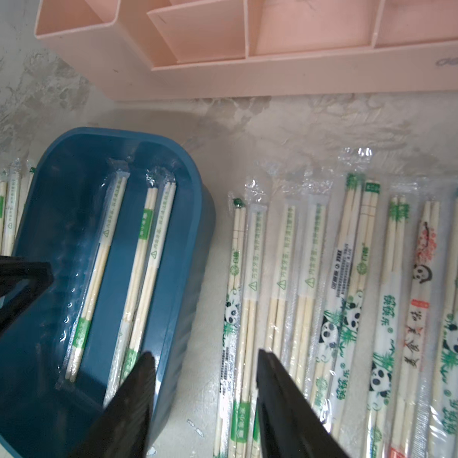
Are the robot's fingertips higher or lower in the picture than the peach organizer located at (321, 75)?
lower
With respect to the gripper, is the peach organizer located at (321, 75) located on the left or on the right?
right
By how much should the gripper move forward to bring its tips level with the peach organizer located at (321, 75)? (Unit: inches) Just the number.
5.9
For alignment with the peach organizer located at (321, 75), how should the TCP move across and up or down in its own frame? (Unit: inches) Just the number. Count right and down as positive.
3.2, -3.8
